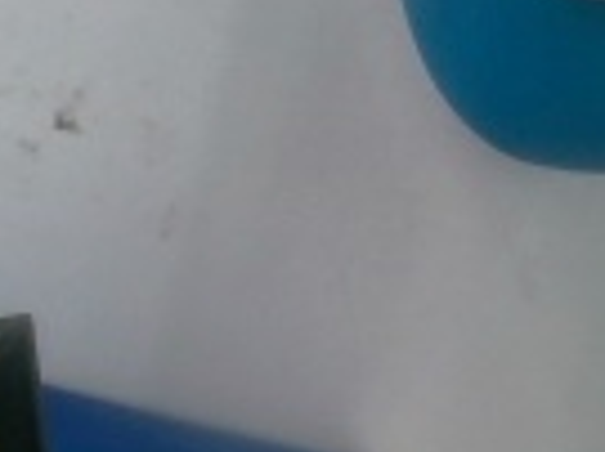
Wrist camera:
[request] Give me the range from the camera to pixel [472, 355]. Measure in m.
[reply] 0.28m, roughly.
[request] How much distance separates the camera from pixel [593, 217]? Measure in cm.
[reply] Pixel [593, 217] sits about 27cm away.
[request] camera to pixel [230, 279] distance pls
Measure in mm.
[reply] Roughly 290mm from the viewpoint.
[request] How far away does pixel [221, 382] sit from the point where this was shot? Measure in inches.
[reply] Roughly 12in.
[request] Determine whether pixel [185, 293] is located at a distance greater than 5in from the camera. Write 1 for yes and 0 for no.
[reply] 1
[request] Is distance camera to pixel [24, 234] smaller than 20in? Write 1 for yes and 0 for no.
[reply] 1
